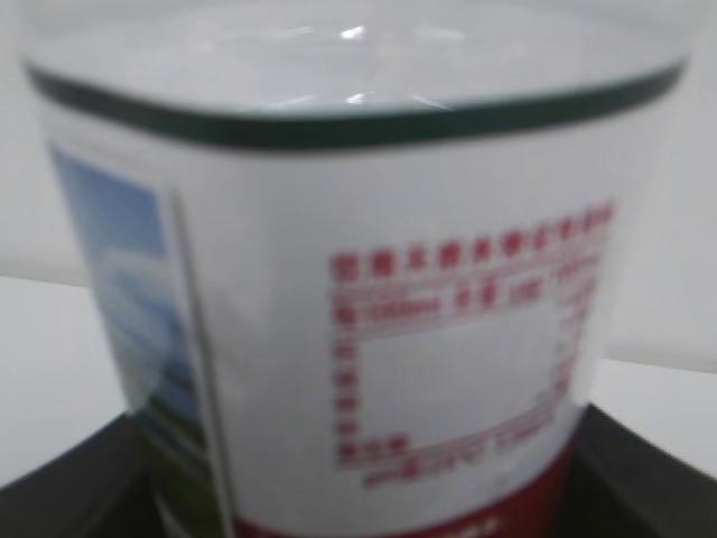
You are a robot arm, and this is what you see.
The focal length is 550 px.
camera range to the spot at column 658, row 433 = 286 mm
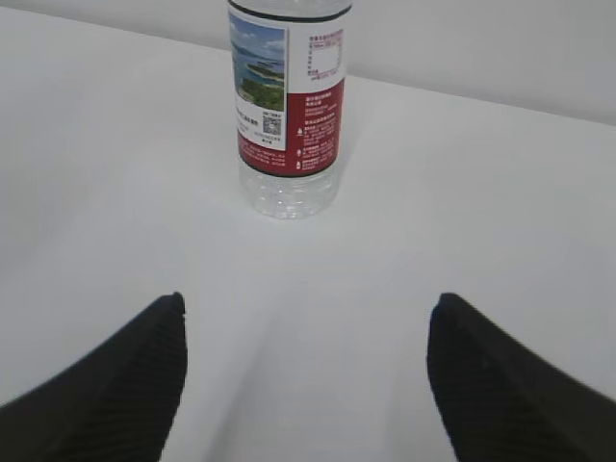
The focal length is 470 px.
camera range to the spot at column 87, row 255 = 265 mm
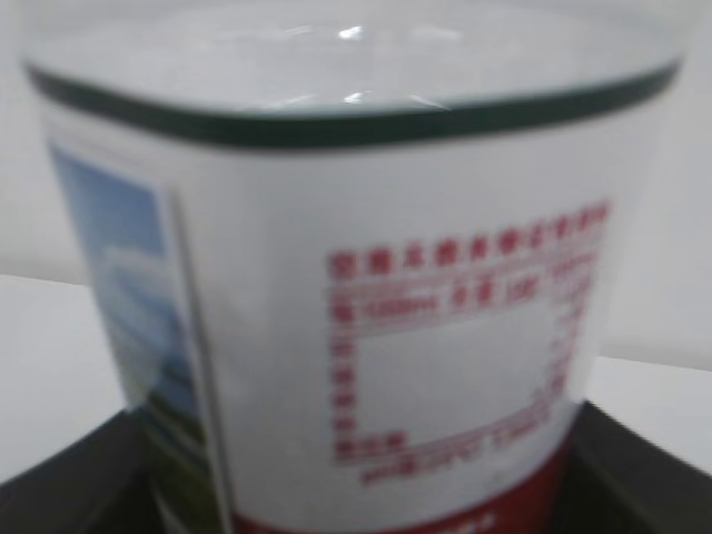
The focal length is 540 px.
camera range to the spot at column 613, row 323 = 348 mm
